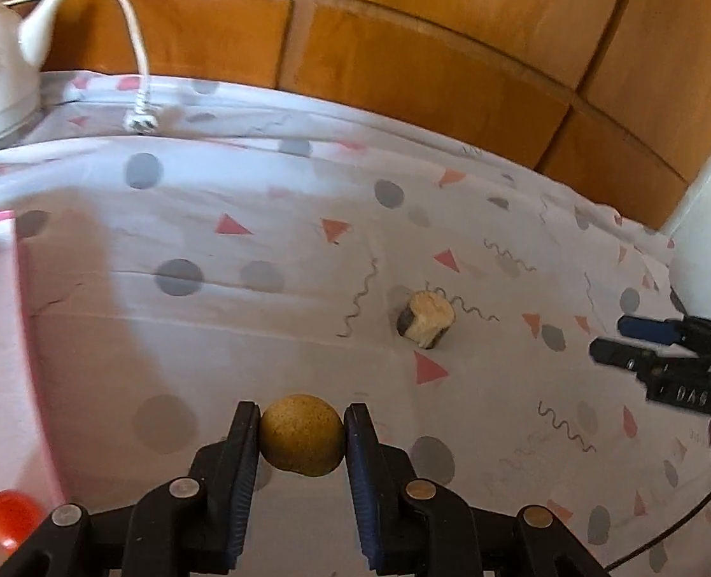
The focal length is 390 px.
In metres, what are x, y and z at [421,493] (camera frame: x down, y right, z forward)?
(0.041, 0.015, 0.071)

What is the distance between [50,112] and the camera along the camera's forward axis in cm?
32.0

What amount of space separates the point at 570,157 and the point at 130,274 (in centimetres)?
60.0

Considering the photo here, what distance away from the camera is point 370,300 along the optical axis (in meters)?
0.28

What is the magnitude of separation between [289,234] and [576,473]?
0.28 m

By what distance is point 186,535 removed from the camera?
5.6 centimetres

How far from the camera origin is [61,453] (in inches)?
5.19

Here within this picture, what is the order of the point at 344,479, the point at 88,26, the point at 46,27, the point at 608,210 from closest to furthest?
the point at 344,479 < the point at 46,27 < the point at 88,26 < the point at 608,210

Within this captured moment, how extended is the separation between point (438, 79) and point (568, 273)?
0.910 ft

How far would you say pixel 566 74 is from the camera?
42.5 centimetres

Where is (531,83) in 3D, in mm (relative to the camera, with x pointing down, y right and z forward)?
(-274, 246, 438)

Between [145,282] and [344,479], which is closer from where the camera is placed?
[344,479]

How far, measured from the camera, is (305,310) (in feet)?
0.81

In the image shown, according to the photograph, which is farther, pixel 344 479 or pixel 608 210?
pixel 608 210

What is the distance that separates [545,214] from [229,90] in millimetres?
397

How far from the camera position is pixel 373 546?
0.06 m

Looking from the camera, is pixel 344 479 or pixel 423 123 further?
pixel 423 123

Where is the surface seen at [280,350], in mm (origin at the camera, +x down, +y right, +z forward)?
(35, -42, 218)

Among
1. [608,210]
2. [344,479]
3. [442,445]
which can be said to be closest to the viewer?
[344,479]

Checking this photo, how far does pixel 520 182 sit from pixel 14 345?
585 millimetres

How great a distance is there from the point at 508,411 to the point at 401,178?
238mm

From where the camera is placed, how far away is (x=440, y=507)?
67mm

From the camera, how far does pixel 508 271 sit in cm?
36.7
